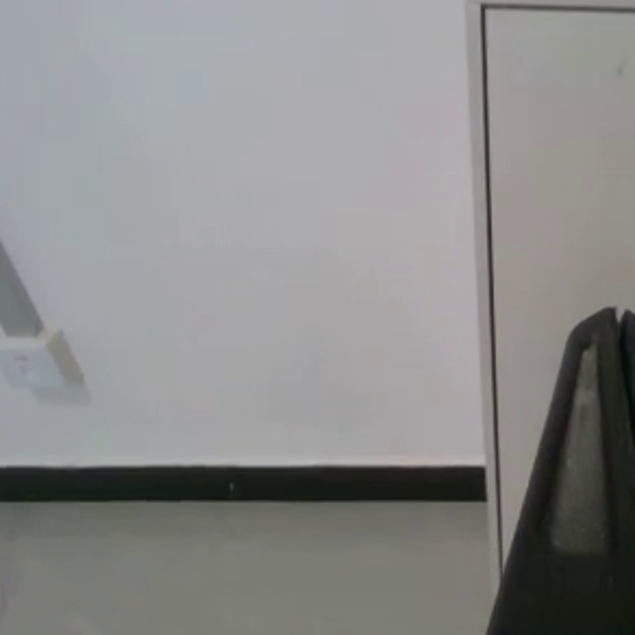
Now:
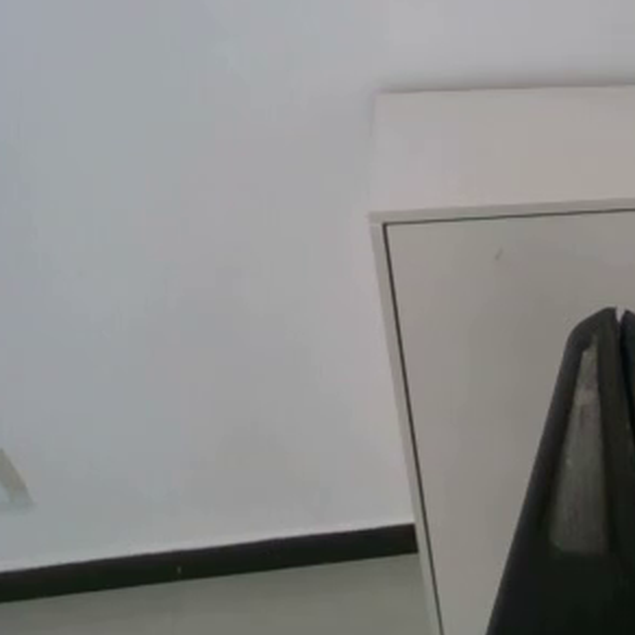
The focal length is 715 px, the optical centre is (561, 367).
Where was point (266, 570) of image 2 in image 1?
[320, 502]
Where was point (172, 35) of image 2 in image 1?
out of view
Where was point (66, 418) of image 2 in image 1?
[126, 300]
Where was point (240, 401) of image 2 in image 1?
[307, 299]
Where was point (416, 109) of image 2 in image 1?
out of view
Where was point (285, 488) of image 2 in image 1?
[348, 408]
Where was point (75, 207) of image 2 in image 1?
[147, 46]
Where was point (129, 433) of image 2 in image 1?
[189, 325]
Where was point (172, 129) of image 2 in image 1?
out of view
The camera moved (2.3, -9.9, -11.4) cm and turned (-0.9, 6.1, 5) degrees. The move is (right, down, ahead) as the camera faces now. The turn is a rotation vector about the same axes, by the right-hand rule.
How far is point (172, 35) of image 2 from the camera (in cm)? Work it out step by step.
Same point in image 1: out of view, so can't triangulate
Depth ≈ 60.5 cm
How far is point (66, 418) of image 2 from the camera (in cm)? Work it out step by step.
Same point in image 1: (126, 300)
Lens distortion: small
Corrected for the turn = (126, 300) rotated by (0.9, -6.1, -5) degrees = (8, 328)
Disparity in y = 328 - 418 = -90 px
Pixels from centre = 328 - 367 = -39 px
Depth = (focal length × move down - pixels from centre × move ahead) / disparity = (715 × (-9.9) - (-39) × (-11.4)) / (-90) = (-7078.5 - 444.6) / (-90) = -7523.1 / (-90) = 83.6 cm
